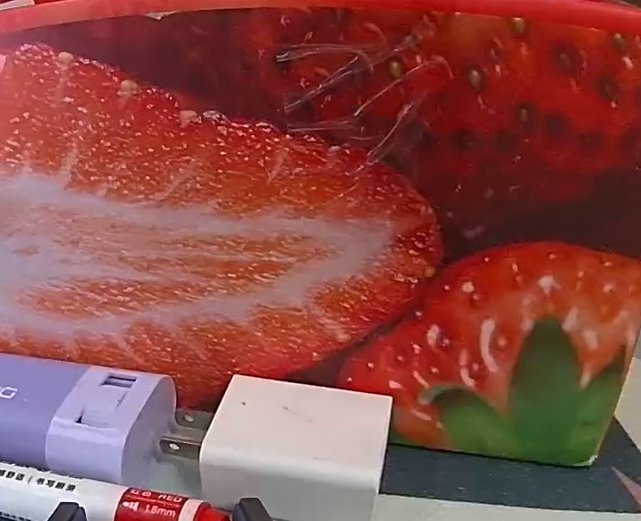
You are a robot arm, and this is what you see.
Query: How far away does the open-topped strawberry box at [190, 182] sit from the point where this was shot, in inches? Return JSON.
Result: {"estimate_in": 6.5}
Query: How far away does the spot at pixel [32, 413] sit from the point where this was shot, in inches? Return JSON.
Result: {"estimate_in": 6.7}
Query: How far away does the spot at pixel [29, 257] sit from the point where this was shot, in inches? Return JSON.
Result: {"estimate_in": 7.3}
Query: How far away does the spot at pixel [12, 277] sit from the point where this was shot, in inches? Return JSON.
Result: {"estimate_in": 7.5}
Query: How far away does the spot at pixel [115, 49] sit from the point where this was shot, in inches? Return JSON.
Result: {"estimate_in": 6.0}
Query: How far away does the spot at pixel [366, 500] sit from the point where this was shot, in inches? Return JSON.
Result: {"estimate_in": 6.2}
